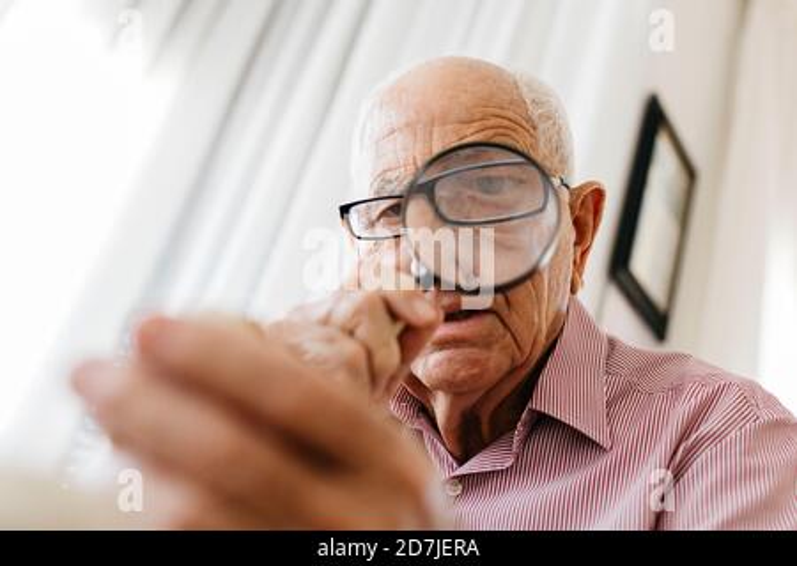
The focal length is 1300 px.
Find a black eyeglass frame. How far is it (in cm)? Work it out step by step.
Pixel: (447, 220)
Opposite edges: (340, 206), (558, 207)
Apparent size = sqrt((558 - 340)^2 + (207 - 206)^2) = 218 px
Physical size: about 13.0 cm
Depth = focal length * physical size / apparent size = 1300 * 13.0 / 218 = 77.5 cm
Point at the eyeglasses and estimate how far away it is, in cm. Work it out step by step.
Pixel: (457, 193)
Opposite edges: (342, 220), (564, 179)
Apparent size = sqrt((564 - 342)^2 + (220 - 179)^2) = 226 px
Physical size: about 13.4 cm
Depth = focal length * physical size / apparent size = 1300 * 13.4 / 226 = 77.1 cm
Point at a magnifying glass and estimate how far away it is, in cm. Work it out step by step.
Pixel: (480, 220)
Opposite edges: (411, 252), (562, 181)
Apparent size = sqrt((562 - 411)^2 + (252 - 181)^2) = 167 px
Physical size: about 9.8 cm
Depth = focal length * physical size / apparent size = 1300 * 9.8 / 167 = 76.3 cm
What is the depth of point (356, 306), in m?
0.582
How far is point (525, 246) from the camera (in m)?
0.741
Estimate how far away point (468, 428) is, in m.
0.881
